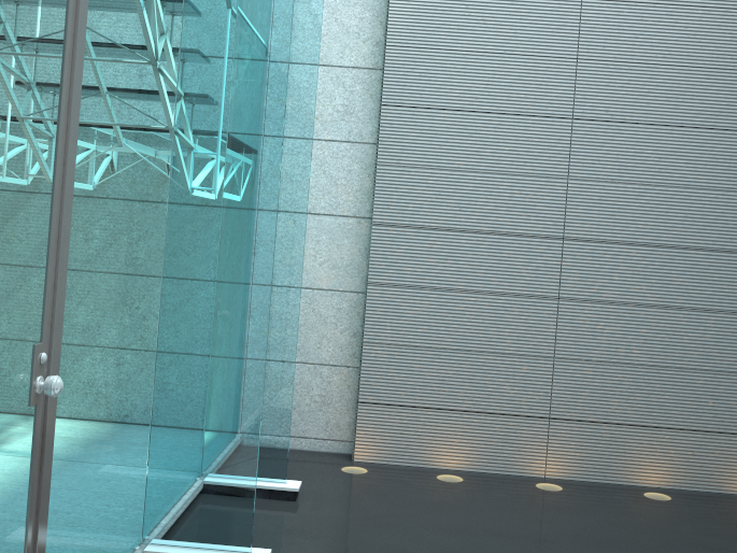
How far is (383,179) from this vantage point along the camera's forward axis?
494cm

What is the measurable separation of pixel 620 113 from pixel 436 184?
1.01m

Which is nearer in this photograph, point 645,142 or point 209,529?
point 209,529

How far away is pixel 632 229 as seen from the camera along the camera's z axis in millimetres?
4892

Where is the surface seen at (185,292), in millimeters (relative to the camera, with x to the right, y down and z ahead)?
(-627, 53, 3276)

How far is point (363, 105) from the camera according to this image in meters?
5.11

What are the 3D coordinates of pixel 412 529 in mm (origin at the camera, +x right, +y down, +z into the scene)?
(179, 1026, 3915)

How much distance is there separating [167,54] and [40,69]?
1.05 metres

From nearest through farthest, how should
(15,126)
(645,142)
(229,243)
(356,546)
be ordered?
1. (15,126)
2. (229,243)
3. (356,546)
4. (645,142)

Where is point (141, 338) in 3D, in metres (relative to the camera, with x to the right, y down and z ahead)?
(-0.73, 0.20, 3.09)

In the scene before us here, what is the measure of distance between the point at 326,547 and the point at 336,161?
7.29 feet

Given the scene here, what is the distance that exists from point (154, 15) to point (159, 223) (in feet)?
2.25

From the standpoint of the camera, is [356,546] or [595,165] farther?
[595,165]

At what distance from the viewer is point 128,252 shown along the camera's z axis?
2859 mm

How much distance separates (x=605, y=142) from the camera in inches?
193

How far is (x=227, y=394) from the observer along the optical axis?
3.28 m

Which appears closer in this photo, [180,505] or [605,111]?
[180,505]

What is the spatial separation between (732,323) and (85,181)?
3602 millimetres

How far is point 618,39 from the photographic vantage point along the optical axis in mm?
4858

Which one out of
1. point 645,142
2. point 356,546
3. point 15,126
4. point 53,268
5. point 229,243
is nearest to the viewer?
point 15,126

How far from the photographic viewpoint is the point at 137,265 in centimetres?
296

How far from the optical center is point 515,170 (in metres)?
4.91

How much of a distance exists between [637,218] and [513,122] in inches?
31.8
